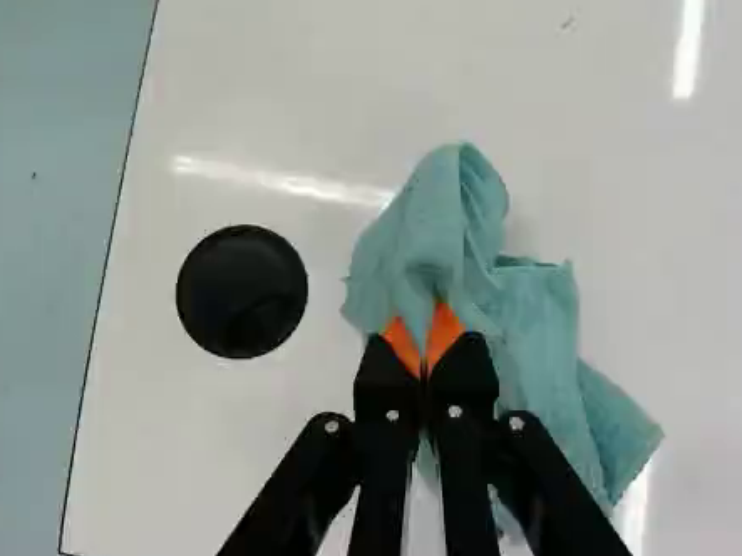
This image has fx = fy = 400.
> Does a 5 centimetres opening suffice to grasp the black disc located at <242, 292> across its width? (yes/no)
no
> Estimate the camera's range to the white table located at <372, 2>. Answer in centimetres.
around 28.0 centimetres
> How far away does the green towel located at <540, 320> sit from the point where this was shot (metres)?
around 0.220 metres
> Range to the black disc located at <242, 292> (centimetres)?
around 25.8 centimetres
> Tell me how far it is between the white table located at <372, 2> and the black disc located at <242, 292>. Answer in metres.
around 0.219 metres
